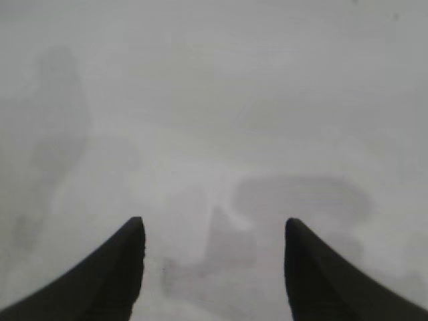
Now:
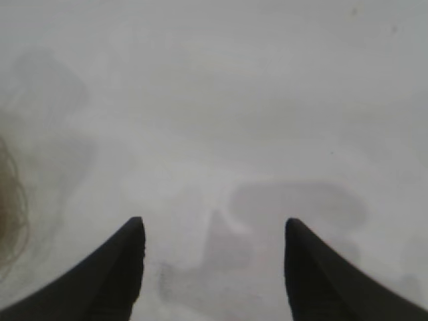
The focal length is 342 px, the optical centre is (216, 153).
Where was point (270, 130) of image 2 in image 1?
[272, 126]
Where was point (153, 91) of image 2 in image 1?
[155, 87]
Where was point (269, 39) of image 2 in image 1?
[272, 34]
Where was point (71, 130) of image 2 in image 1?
[73, 126]
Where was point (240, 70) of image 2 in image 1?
[242, 65]
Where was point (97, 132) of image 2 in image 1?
[99, 129]
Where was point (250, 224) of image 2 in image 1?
[252, 220]
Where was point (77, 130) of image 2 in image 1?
[80, 127]
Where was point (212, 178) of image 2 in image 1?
[214, 174]
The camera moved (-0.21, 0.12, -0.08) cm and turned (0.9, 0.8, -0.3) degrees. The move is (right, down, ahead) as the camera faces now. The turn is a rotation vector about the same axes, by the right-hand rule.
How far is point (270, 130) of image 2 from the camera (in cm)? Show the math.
Same point in image 1: (272, 126)
Lens distortion: small
Without the rotation = (272, 126) rotated by (-0.9, -0.8, 0.3) degrees = (267, 132)
Parallax in x = 267 - 270 = -3 px, too small to triangulate
Depth by eye ≈ 26.6 cm
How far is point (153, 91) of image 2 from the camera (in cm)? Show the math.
Same point in image 1: (155, 87)
Lens distortion: small
Without the rotation = (155, 87) rotated by (-0.9, -0.8, 0.3) degrees = (151, 92)
Parallax in x = 151 - 153 = -2 px, too small to triangulate
Depth by eye ≈ 29.4 cm
